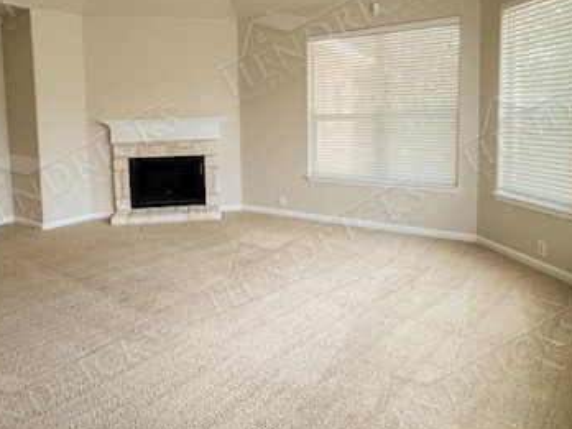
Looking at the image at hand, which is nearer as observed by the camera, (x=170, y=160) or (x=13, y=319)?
(x=13, y=319)

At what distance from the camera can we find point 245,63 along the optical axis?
571 centimetres

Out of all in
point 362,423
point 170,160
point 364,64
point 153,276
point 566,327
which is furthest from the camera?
point 170,160

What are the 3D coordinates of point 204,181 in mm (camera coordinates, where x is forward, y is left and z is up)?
(5975, 1162, 504)

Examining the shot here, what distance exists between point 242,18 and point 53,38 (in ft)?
8.06

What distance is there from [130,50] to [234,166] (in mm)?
2154

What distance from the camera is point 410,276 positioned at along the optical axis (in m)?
3.87

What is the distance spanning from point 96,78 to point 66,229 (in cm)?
204

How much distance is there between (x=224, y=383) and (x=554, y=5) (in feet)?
12.5

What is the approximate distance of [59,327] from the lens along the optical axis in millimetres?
3038

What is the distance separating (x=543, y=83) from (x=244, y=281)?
3.08m

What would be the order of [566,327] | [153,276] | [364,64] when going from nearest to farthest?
[566,327]
[153,276]
[364,64]

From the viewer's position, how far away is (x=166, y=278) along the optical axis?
3.86 metres

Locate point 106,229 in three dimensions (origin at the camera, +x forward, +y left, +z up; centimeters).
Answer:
(544, 230, -15)

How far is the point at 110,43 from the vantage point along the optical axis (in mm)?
5401

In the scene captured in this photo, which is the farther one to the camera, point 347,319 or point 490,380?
point 347,319

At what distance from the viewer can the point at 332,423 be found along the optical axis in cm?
220

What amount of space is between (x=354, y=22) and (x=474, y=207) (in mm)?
2508

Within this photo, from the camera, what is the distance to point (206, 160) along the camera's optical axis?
19.3 feet

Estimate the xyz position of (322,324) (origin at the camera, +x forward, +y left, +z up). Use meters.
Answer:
(3.08, -0.24, -0.71)

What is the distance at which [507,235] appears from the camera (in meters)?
4.29

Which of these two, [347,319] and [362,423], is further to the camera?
[347,319]

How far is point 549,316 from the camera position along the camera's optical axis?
3.19 metres
